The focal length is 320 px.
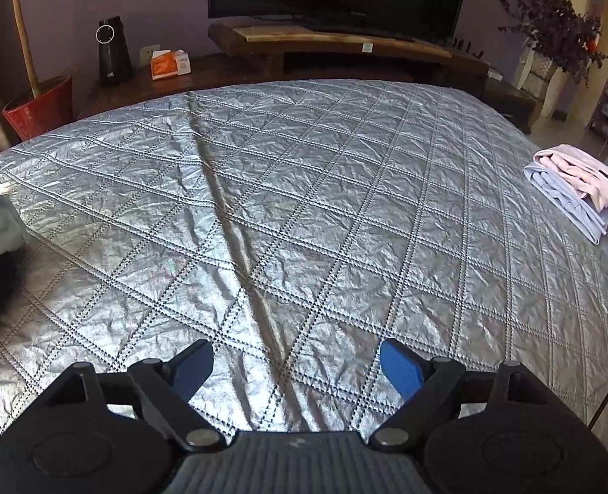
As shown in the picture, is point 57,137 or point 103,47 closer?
point 57,137

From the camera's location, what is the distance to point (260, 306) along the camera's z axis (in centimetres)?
21.7

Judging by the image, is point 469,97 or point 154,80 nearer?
point 469,97

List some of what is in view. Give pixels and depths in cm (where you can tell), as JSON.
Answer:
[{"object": "red plant pot", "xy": [40, 110]}, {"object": "silver quilted bedspread", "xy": [298, 200], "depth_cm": 29.7}, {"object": "black cylindrical speaker", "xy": [113, 49], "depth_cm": 78.3}, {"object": "orange tissue box", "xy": [171, 63], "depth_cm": 87.4}, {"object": "folded pale pink garment", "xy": [578, 176]}, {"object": "low wooden TV bench", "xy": [341, 45], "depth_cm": 91.8}]

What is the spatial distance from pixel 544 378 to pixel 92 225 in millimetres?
421

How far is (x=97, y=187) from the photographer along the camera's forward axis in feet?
0.956

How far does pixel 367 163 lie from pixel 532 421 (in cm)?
32.9

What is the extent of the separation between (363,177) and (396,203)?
0.049m

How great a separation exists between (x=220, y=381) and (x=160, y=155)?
0.273 metres

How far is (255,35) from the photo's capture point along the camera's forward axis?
81.6cm

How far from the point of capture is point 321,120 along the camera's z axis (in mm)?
420

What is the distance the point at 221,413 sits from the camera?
0.542ft

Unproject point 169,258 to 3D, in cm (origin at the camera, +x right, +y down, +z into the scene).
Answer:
(-10.5, 0.8, 23.7)

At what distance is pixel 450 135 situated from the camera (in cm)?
44.7

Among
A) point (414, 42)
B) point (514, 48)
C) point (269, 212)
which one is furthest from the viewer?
point (514, 48)

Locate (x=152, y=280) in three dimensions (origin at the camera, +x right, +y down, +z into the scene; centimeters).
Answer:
(-11.4, 2.4, 22.2)

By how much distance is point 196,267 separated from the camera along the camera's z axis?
23.5cm

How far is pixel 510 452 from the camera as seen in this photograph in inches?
1.80
